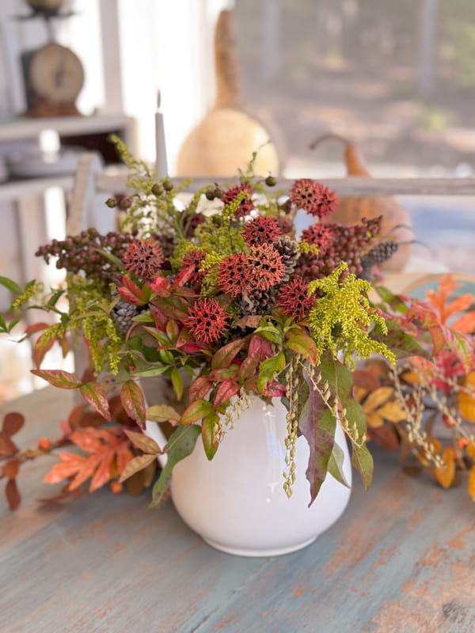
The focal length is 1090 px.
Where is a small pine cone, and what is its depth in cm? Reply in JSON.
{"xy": [287, 255], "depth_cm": 103.8}
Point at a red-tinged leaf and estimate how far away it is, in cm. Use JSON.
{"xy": [317, 438], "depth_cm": 103.5}
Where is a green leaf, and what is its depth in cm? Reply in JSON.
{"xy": [352, 415], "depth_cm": 105.1}
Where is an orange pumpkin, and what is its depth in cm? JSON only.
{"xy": [374, 208], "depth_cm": 161.9}
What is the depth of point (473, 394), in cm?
125.6
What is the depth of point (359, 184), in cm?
140.0
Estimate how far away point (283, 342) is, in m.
1.036
